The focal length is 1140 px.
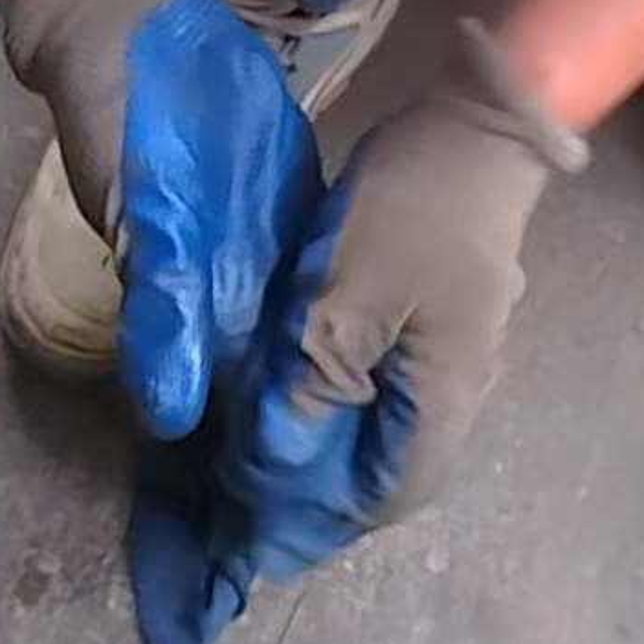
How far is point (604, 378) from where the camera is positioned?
53.0cm

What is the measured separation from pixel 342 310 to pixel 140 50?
0.306 ft

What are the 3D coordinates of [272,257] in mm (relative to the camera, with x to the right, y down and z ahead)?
(-16, -20, 356)

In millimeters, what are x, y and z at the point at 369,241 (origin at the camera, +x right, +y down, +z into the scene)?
(13, -23, 324)

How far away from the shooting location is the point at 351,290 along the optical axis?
0.324 metres

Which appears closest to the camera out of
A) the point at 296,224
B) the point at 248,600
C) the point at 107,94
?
the point at 107,94

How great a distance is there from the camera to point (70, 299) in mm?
472

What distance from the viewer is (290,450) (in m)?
0.336

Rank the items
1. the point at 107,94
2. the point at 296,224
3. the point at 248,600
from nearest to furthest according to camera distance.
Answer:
1. the point at 107,94
2. the point at 296,224
3. the point at 248,600

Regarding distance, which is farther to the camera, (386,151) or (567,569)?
(567,569)

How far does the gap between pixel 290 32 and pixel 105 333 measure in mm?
145

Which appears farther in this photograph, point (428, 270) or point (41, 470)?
point (41, 470)

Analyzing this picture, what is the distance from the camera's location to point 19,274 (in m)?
0.482

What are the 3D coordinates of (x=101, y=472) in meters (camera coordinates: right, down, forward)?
(-0.094, 0.064, 0.487)

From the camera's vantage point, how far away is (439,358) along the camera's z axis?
33.6cm

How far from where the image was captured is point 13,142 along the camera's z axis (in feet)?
1.789

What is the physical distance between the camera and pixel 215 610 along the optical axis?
0.458 m

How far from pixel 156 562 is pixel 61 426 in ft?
0.235

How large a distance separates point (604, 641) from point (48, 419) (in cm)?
24.8

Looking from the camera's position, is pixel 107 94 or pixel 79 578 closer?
pixel 107 94

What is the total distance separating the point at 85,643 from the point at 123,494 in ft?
0.198

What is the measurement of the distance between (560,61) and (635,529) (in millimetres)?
245

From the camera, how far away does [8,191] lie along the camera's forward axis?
0.536m
